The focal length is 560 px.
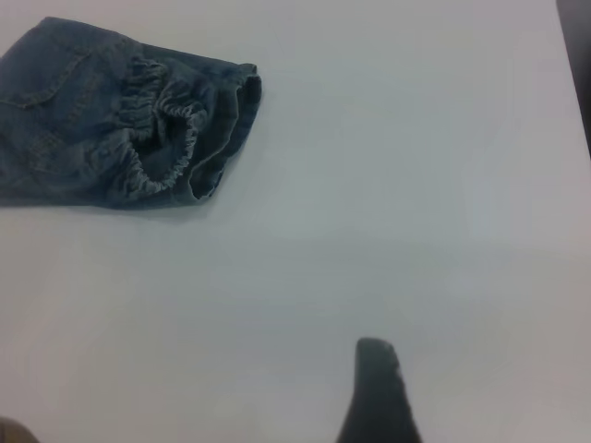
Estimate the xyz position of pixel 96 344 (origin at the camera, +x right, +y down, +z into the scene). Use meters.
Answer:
(-0.149, 0.091, 0.436)

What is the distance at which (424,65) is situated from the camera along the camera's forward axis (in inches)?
23.33

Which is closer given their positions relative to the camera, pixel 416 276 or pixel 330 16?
pixel 416 276

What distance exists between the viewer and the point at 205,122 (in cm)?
48.5

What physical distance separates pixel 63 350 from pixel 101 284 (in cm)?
5.9

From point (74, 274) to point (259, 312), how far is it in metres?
0.16

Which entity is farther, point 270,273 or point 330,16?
point 330,16

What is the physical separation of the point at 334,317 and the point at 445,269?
102 mm

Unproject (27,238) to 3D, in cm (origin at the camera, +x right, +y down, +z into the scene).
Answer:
(-22.9, 1.0, 49.4)

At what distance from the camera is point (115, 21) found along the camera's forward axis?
66.1 cm

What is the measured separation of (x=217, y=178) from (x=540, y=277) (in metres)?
0.28

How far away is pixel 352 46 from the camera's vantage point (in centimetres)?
61.5

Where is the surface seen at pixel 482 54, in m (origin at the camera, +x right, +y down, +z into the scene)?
(0.203, -0.182, 0.598)

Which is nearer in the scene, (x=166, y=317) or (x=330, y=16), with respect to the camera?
(x=166, y=317)

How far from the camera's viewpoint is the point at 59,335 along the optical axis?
442 mm

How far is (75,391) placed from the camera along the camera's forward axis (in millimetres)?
416

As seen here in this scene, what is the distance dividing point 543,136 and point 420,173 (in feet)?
0.41

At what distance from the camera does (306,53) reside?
613 mm

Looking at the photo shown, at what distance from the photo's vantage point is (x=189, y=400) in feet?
1.33

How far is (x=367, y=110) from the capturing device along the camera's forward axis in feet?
1.85

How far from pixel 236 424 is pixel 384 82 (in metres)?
0.37
